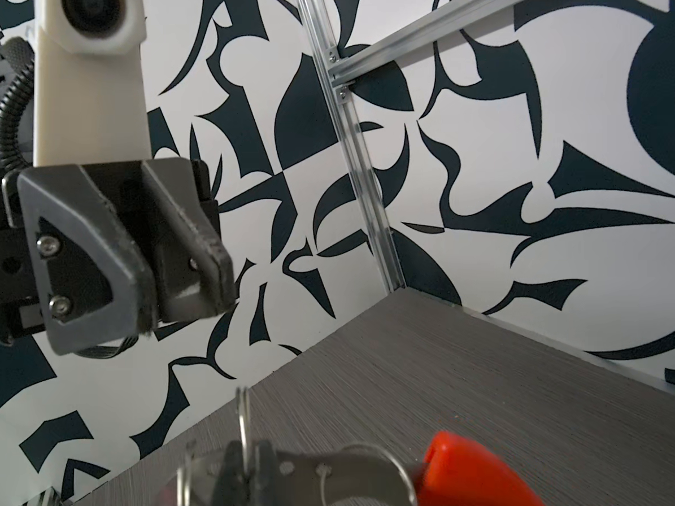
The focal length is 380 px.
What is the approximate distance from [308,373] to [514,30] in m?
0.51

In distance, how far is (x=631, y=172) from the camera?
44.5 cm

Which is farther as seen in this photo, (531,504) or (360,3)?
(360,3)

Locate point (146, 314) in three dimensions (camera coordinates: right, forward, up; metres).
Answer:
(-0.050, 0.091, -0.015)

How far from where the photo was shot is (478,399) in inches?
20.35

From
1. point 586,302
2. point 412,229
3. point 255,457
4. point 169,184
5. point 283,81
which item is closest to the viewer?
point 255,457

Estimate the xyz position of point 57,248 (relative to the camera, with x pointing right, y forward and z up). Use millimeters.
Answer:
(-98, 115, 1)

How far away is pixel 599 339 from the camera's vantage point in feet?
1.81

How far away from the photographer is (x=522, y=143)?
515 millimetres

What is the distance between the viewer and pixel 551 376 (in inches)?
20.53

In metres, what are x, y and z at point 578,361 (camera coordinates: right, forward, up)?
(0.275, 0.531, -0.120)

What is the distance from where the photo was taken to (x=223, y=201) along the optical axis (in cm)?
64.7

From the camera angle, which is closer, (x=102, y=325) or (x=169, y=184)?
(x=102, y=325)

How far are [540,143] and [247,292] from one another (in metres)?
0.49

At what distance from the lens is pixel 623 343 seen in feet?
1.74

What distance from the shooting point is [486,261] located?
2.110 feet

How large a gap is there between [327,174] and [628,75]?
17.47 inches

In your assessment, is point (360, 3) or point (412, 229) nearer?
point (360, 3)

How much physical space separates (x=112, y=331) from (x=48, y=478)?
0.70 meters

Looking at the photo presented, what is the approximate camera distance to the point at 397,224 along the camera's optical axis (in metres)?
0.78

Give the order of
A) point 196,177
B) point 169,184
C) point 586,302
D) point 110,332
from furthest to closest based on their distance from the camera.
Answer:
point 586,302
point 196,177
point 169,184
point 110,332

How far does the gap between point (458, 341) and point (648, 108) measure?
1.098 feet

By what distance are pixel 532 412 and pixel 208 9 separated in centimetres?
69.2
